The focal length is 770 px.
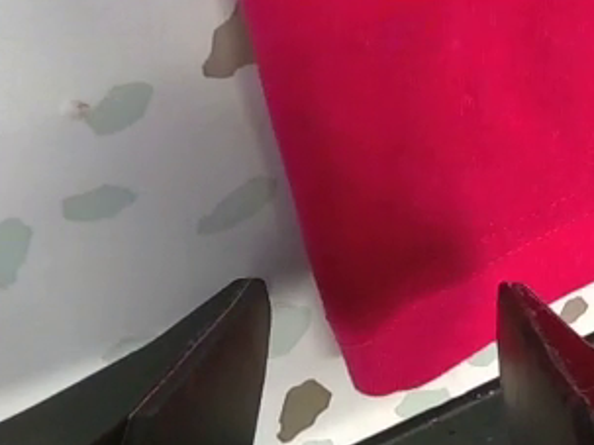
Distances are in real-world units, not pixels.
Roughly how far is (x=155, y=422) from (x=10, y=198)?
59mm

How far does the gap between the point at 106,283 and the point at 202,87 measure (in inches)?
1.68

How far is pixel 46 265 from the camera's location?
14.1 cm

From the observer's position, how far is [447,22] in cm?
12.8

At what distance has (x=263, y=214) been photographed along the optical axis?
146 mm

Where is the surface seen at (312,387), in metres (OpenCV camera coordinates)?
(0.004, 0.038, 0.180)

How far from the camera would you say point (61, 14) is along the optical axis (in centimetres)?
11.4

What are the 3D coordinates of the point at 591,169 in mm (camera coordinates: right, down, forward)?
(63, -11, 156)

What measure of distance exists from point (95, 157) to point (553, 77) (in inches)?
3.31

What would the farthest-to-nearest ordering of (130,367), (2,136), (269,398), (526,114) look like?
(269,398)
(526,114)
(2,136)
(130,367)

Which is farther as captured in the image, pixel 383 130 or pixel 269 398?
pixel 269 398

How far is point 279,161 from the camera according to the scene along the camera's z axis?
5.50 inches

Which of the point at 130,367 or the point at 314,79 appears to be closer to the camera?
the point at 130,367

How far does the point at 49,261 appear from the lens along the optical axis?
140 mm

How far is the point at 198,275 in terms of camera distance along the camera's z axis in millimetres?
151

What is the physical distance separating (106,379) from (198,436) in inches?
0.54

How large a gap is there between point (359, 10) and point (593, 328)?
0.119 meters

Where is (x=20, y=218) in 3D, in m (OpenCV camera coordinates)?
(-0.044, -0.001, 0.134)

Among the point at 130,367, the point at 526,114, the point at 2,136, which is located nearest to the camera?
the point at 130,367

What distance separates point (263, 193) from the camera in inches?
5.63

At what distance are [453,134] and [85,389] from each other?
0.259 feet

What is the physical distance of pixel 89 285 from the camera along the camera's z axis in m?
0.146

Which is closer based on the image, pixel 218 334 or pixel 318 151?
pixel 218 334
